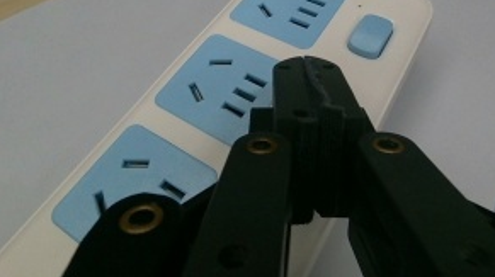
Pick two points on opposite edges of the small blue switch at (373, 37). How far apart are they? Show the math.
True size ~ 1.1 cm
Opposite edges: (356, 29), (384, 43)
Size in the image = sqrt((384 - 356)**2 + (43 - 29)**2) = 31 px
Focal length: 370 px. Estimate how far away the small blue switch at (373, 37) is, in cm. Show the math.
Depth = focal length * true size / size in the image = 370 * 1.1 / 31 = 13.1 cm
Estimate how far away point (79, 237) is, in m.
0.096
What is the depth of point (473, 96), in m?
0.149
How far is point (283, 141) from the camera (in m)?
0.074
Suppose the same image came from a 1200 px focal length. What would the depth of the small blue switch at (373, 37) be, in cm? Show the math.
Depth = focal length * true size / size in the image = 1200 * 1.1 / 31 = 42.6 cm
